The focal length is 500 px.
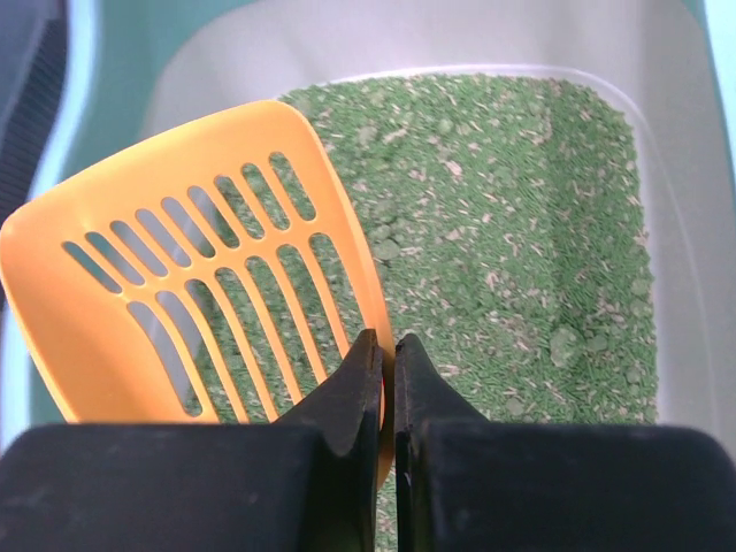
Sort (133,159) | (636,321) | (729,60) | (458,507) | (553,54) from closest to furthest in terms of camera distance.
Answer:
(458,507) → (133,159) → (729,60) → (636,321) → (553,54)

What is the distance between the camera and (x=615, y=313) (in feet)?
0.904

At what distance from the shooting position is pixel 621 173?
11.71 inches

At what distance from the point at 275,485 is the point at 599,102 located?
0.342m

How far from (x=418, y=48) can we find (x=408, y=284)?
158mm

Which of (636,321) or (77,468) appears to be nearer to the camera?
(77,468)

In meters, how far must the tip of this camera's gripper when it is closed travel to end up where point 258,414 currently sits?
0.051

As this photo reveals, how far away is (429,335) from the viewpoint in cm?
29.7

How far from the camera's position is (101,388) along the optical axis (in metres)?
0.156

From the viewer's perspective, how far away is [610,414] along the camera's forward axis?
265 mm

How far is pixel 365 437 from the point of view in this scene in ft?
0.240

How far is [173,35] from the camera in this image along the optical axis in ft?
0.968

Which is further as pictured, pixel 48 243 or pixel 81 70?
pixel 81 70

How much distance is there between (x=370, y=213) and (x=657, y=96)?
0.181 m

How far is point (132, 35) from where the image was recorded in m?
0.258

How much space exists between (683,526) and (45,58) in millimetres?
314

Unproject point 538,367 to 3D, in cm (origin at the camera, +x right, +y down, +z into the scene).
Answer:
(9.8, 5.2, 27.8)

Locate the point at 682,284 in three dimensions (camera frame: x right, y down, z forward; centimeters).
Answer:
(16.8, 0.5, 25.5)

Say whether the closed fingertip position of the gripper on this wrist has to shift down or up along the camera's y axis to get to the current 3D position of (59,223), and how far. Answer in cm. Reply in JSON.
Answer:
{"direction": "up", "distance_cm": 3.4}

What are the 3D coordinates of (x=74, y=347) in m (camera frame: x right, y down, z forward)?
(-0.087, 0.021, 0.152)

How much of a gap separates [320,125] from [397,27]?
0.269ft

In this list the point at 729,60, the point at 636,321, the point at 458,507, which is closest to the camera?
the point at 458,507

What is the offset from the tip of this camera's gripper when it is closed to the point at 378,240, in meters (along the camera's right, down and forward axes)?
(0.001, -0.042, 0.166)

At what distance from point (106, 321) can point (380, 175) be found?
0.211 metres

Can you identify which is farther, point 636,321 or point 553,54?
point 553,54

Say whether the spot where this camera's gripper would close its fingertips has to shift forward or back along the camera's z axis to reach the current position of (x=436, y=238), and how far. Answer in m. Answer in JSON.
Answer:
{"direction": "forward", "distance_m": 0.160}

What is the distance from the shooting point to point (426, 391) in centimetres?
9.5
